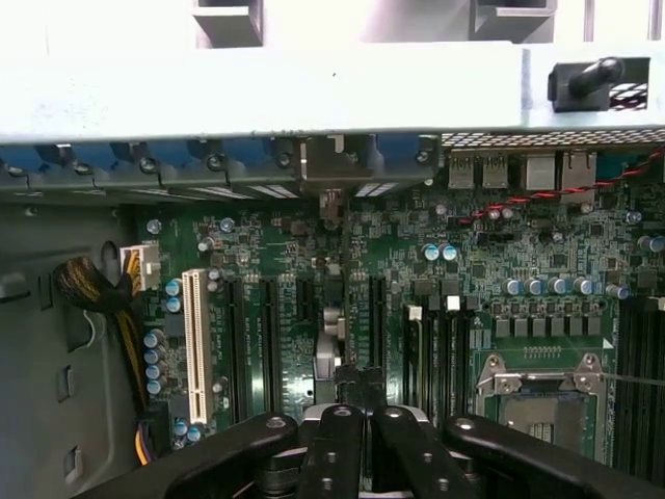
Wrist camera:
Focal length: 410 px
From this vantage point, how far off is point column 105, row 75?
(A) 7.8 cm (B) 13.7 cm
A

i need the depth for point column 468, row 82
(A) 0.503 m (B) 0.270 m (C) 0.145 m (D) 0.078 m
D

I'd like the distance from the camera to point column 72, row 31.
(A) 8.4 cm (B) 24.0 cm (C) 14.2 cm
B

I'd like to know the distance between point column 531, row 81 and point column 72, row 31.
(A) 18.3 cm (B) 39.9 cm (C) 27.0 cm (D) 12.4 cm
C

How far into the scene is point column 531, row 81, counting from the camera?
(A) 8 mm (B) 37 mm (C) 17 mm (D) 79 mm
D

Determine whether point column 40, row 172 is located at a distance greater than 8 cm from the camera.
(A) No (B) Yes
B

